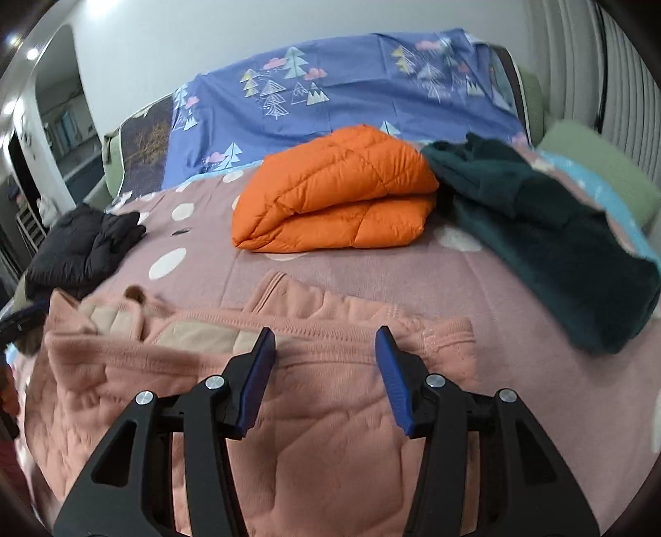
What is the depth separation between the point at (367, 370) and the point at (194, 255), the farther of the two (cm)?
Answer:
I'd say 18.7 centimetres.
Estimate depth: the point at (493, 305). I need it in cm.
Answer:
18.4 centimetres from the camera.
Give me the direct distance from the point at (358, 91) to the point at (115, 236). I need it in cm.
Answer:
About 85.9 centimetres.
